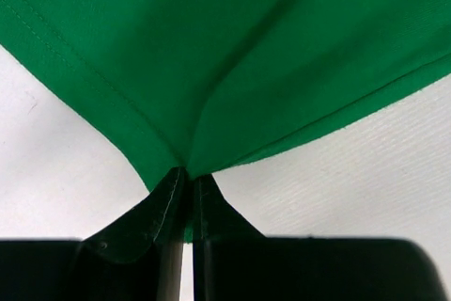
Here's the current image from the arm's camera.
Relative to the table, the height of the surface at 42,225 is zero centimetres.
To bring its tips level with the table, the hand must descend two centimetres.
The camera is fourteen centimetres above the table.
